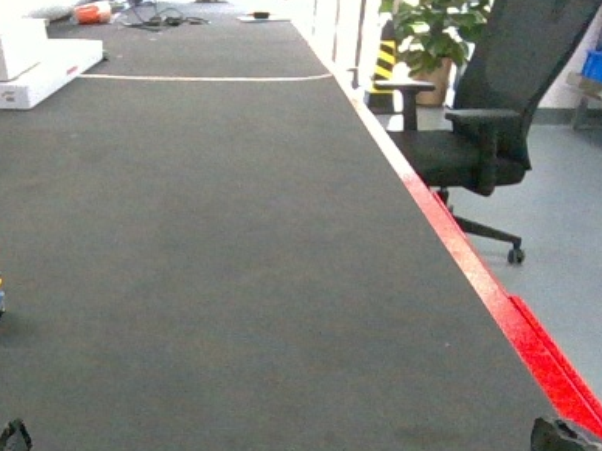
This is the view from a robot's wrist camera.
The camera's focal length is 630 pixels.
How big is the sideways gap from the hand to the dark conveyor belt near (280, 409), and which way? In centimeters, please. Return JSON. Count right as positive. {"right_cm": 2.8}
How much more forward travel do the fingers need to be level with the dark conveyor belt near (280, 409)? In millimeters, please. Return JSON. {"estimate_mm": 266}
